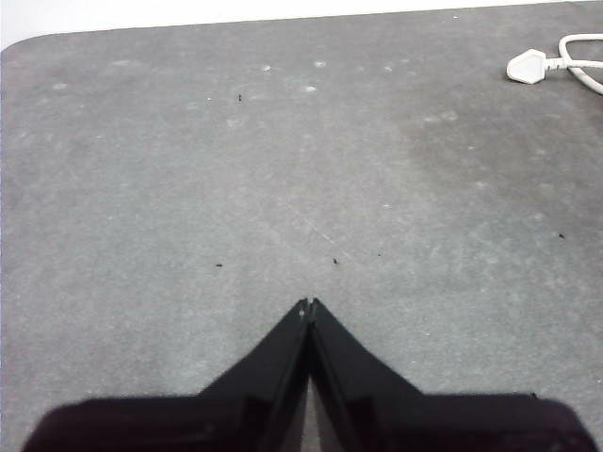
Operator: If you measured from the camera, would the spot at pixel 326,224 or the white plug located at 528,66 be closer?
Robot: Measured from the camera, the closer of the spot at pixel 326,224 and the white plug located at 528,66 is the spot at pixel 326,224.
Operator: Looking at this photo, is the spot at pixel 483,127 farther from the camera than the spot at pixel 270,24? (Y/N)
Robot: N
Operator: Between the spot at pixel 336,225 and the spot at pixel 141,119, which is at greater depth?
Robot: Of the spot at pixel 336,225 and the spot at pixel 141,119, the one farther from the camera is the spot at pixel 141,119.
